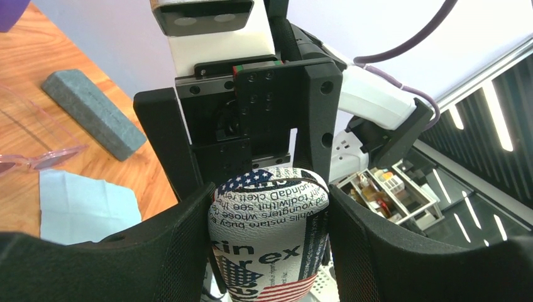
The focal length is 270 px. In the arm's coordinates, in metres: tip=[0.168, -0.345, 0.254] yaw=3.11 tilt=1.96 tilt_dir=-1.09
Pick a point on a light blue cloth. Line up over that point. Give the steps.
Light blue cloth: at (89, 209)
Going straight down, the gripper lands: below the image
Gap right in the image ≈ -0.071 m
Gap up in the image ≈ 0.175 m
Image right, in the arm's axes = (cos(yaw), sin(yaw)) = (cos(3.11), sin(3.11)) = (-1.000, 0.032)
Image up, in the arm's axes = (-sin(yaw), cos(yaw)) = (-0.032, -1.000)
Move = gap right · image right + gap up · image up = -0.071 · (-1.000, 0.032) + 0.175 · (-0.032, -1.000) = (0.065, -0.177) m
Goal = tip + move = (0.168, -0.345) + (0.065, -0.177) = (0.233, -0.522) m
Distance to move = √(0.065² + (-0.177)²) = 0.189 m
Lined up to begin with (within 0.02 m)? 0.189 ≥ 0.02, so no
